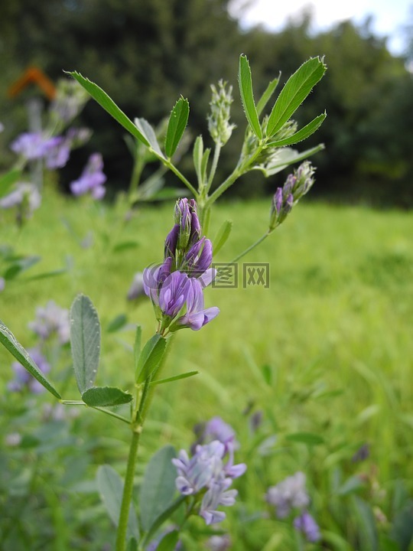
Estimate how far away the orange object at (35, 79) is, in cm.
119.1
